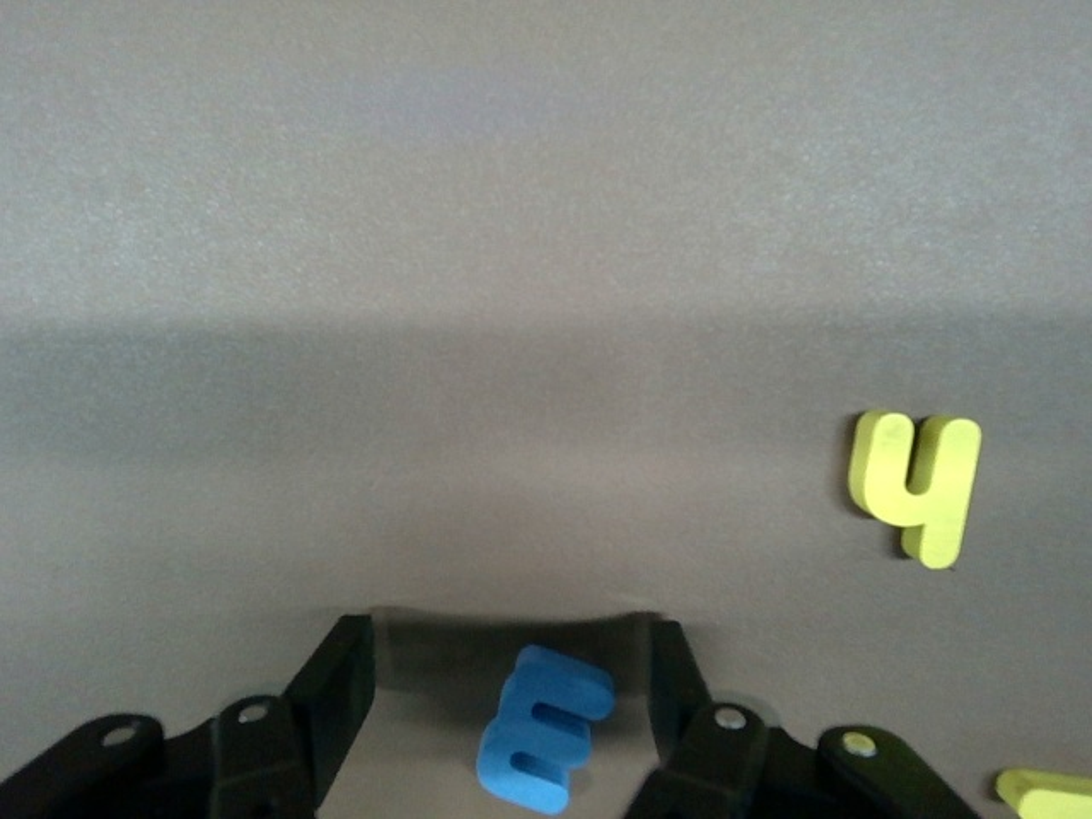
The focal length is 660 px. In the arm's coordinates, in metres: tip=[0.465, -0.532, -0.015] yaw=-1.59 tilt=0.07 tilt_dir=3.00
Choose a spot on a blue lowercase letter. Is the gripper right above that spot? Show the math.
Blue lowercase letter: pixel (543, 727)
Where the gripper would land: (509, 666)
Gap right in the image ≈ 0.008 m
Gap up in the image ≈ -0.006 m
Image right, in the arm's axes = (cos(yaw), sin(yaw)) = (cos(-1.59), sin(-1.59)) = (-0.019, -1.000)
Image up, in the arm's axes = (-sin(yaw), cos(yaw)) = (1.000, -0.019)
Move = gap right · image right + gap up · image up = 0.008 · (-0.019, -1.000) + (-0.006) · (1.000, -0.019) = (-0.006, -0.008) m
Goal = tip + move = (0.465, -0.532) + (-0.006, -0.008) = (0.459, -0.540) m
Length of the move = √((-0.006)² + (-0.008)²) = 0.010 m
Lined up (within 0.02 m)? 0.010 < 0.02, so yes
